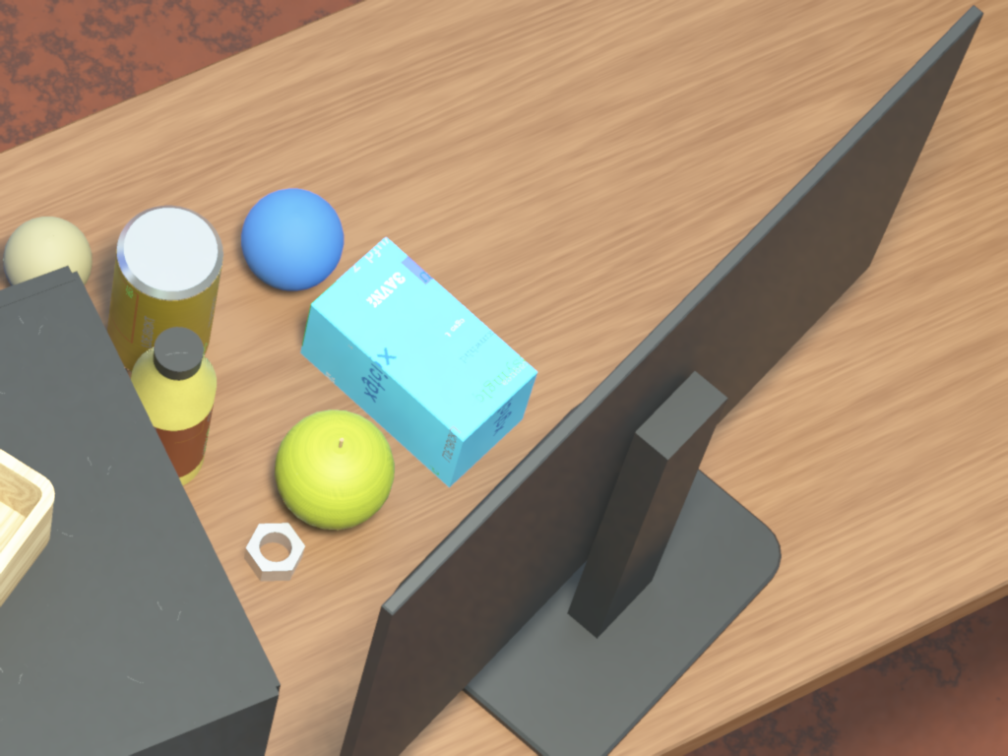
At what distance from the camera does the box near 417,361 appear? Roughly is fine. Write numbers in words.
Two hundred eighty centimetres

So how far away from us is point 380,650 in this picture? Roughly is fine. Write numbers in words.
Two hundred forty centimetres

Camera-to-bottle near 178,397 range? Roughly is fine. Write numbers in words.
Two hundred seventy-one centimetres

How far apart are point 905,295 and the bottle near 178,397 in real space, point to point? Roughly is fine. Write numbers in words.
Fifty-three centimetres

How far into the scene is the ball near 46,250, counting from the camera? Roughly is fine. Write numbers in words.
Two hundred eighty-one centimetres

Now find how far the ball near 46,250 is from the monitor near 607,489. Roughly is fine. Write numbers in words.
Forty-two centimetres

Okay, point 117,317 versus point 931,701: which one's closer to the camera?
Point 117,317

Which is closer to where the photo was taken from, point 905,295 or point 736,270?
Point 736,270

